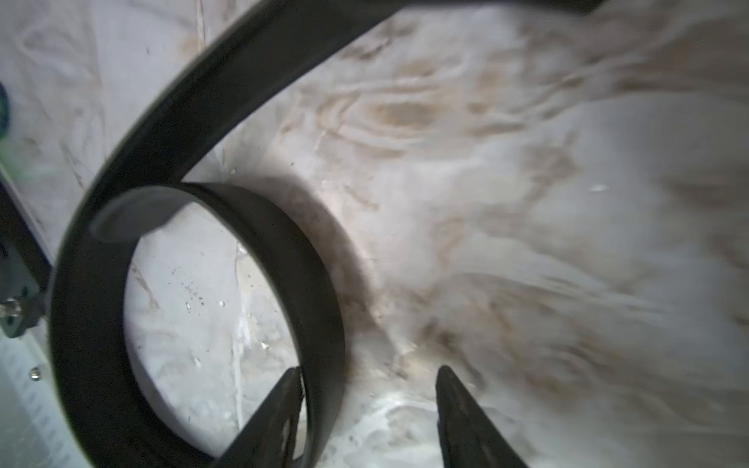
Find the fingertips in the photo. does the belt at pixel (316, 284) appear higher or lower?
The belt at pixel (316, 284) is higher in the photo.

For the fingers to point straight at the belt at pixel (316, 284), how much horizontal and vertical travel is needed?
2.4 centimetres left and 1.7 centimetres up to line up with the belt at pixel (316, 284).

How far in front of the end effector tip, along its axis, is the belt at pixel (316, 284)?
Close to 3.2 centimetres.

